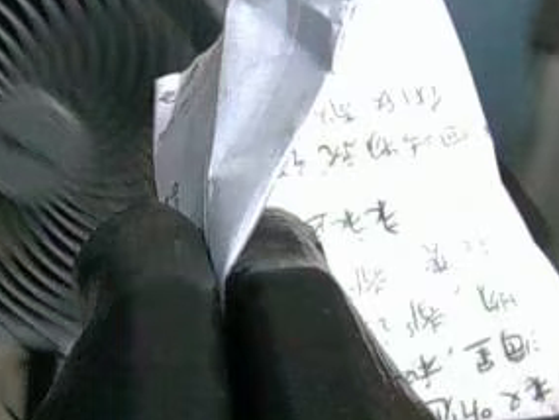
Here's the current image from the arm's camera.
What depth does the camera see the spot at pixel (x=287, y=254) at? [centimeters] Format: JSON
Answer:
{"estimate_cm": 8.1}
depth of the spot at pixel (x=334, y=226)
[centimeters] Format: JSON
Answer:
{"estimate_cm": 12.2}
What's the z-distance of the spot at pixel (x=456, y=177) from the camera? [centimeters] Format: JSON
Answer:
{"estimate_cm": 12.7}
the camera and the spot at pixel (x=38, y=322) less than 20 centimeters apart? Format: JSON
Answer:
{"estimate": false}
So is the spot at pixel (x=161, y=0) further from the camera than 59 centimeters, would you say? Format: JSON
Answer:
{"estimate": false}
